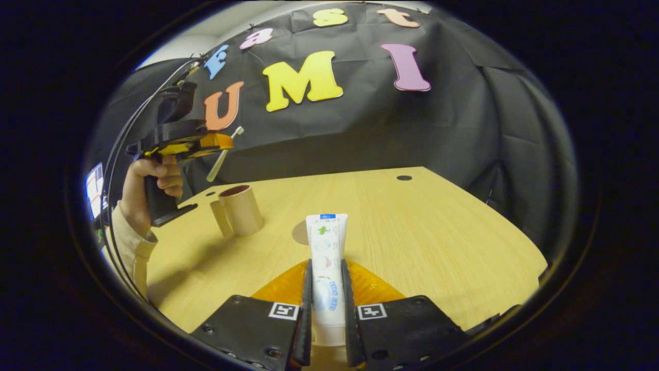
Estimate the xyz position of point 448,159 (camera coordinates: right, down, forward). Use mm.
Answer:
(504, -145, 564)

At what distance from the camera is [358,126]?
600 mm

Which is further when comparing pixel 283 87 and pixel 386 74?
pixel 283 87

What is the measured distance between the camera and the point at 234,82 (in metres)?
0.61

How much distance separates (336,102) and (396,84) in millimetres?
264

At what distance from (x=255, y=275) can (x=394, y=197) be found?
369 millimetres

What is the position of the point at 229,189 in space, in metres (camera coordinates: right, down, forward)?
(-0.233, 0.000, 0.332)

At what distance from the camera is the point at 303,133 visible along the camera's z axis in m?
0.64

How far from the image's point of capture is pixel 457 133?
499mm

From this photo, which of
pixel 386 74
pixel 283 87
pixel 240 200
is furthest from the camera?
pixel 283 87

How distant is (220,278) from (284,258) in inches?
4.92

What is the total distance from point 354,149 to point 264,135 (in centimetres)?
40.5

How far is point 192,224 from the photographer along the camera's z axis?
1.202 feet

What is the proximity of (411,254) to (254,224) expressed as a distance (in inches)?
12.05

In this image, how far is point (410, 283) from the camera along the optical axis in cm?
16.0

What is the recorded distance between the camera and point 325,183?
1.909 ft

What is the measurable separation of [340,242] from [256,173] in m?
0.71

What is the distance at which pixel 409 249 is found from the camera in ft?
0.72

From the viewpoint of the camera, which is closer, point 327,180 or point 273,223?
point 273,223

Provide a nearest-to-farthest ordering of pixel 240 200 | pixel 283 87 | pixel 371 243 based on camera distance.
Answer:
pixel 371 243
pixel 240 200
pixel 283 87

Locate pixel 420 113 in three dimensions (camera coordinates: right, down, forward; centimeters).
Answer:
(35.8, -34.7, 51.8)

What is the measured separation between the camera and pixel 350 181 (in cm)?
57.9
